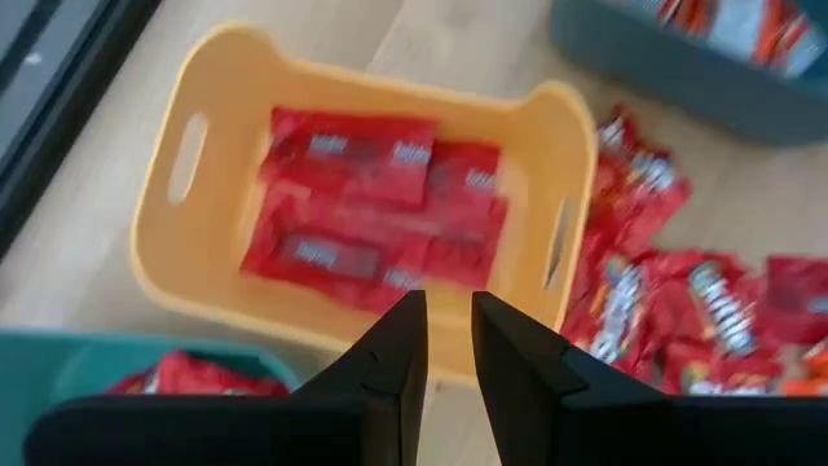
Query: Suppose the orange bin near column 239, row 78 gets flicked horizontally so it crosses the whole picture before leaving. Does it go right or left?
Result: right
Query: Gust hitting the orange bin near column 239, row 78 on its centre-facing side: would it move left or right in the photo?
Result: left
